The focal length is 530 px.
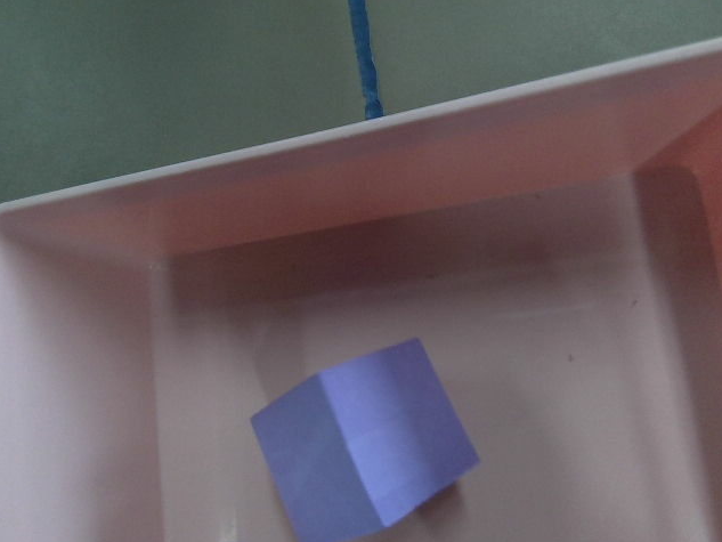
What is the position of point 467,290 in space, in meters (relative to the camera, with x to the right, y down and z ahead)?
(0.054, 0.010, 0.269)

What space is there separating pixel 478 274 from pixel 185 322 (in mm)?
172

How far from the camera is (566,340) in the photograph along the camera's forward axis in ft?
0.832

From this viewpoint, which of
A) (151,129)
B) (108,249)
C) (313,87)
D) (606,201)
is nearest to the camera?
(606,201)

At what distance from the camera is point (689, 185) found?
246mm

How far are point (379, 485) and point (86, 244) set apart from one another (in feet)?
0.620

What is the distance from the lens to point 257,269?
0.303m

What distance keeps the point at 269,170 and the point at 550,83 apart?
4.24 inches

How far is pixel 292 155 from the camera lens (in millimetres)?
199

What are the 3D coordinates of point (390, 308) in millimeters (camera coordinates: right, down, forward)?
(16, 20, 279)

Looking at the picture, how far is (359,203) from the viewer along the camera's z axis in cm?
26.0

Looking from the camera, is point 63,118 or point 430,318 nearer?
point 430,318

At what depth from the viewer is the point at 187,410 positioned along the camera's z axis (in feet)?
1.000

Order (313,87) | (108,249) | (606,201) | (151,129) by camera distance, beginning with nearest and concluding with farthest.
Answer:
(606,201), (108,249), (313,87), (151,129)

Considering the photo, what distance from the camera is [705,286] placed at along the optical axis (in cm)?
24.0

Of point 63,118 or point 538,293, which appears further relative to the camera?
point 63,118

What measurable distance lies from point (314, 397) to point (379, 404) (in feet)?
0.094

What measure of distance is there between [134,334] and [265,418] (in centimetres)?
10.9

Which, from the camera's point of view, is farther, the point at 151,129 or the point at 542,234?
the point at 151,129

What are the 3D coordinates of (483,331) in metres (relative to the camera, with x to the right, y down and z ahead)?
(0.061, 0.030, 0.265)

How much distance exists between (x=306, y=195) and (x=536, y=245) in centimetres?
11.6

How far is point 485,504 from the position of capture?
0.255 meters

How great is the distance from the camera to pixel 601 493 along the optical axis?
24.2 centimetres
